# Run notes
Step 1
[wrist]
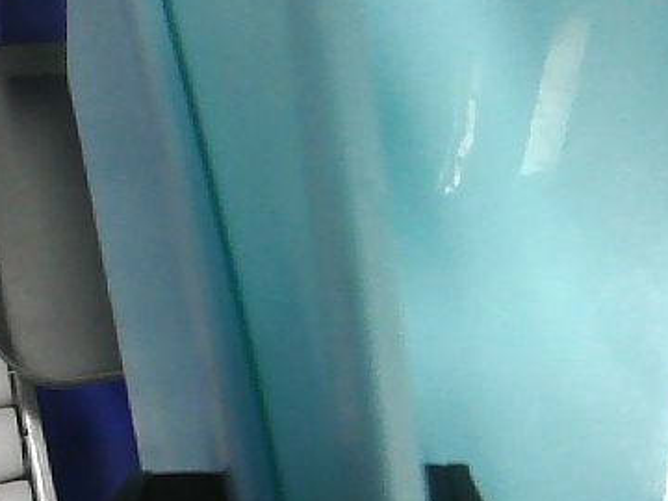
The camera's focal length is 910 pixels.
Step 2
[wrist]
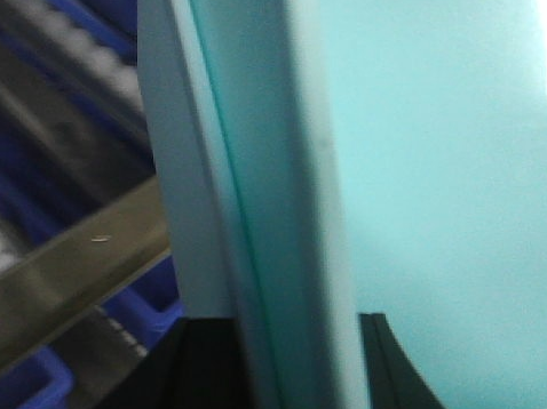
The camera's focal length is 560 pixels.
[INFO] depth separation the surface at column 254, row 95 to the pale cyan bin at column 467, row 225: 11.0 cm.
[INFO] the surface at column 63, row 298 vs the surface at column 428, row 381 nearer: The surface at column 428, row 381.
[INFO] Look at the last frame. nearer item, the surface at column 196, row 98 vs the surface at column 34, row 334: The surface at column 196, row 98.
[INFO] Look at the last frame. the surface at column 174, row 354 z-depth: 9.1 cm.
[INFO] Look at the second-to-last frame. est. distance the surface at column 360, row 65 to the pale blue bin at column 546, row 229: 16.2 cm.
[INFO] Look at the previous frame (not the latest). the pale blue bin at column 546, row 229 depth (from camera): 22.9 cm.
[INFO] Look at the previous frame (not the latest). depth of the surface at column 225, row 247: 9.6 cm.
